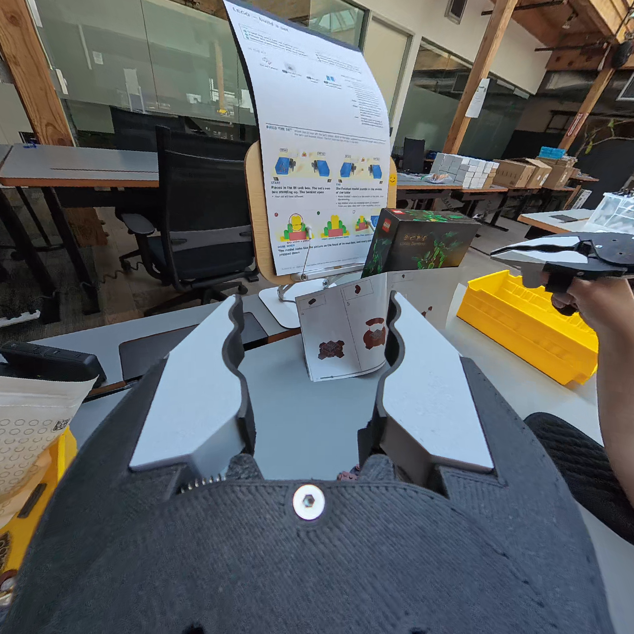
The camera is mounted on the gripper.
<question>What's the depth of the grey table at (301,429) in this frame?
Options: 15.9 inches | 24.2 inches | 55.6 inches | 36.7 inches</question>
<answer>15.9 inches</answer>
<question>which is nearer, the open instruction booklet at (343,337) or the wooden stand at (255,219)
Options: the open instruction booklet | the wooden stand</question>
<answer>the wooden stand</answer>
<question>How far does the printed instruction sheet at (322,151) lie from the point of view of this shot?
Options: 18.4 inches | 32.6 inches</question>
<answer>18.4 inches</answer>
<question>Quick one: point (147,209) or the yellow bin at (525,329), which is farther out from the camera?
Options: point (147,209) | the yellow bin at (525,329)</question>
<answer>point (147,209)</answer>
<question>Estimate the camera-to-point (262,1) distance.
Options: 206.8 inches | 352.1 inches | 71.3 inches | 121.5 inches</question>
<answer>121.5 inches</answer>
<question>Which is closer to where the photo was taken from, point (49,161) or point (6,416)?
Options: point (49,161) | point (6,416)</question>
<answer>point (6,416)</answer>
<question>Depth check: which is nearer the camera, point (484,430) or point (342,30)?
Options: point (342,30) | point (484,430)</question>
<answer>point (484,430)</answer>
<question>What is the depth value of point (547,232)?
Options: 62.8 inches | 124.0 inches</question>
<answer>62.8 inches</answer>
